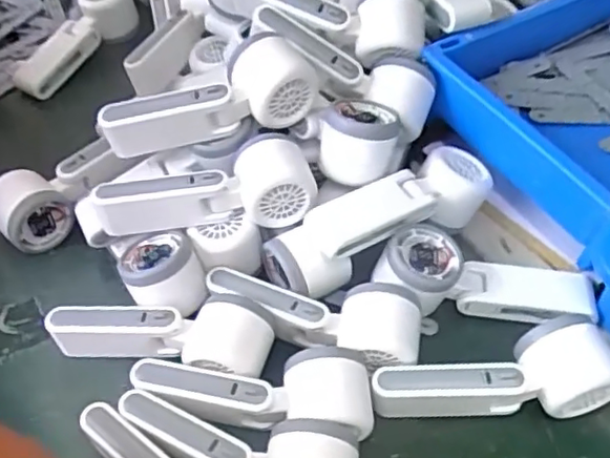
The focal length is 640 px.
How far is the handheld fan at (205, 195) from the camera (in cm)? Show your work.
Opposite edges: (106, 233), (311, 171)
Physical span ≈ 17.4 cm
Apparent span = √((311 − 106)² + (233 − 171)²) = 214 px
Depth = focal length × physical span / apparent span = 640 × 17.4 / 214 = 52.0 cm
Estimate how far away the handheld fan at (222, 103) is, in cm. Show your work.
Opposite edges: (115, 154), (311, 64)
Physical span ≈ 17.7 cm
Apparent span = √((311 − 115)² + (154 − 64)²) = 216 px
Depth = focal length × physical span / apparent span = 640 × 17.7 / 216 = 52.4 cm
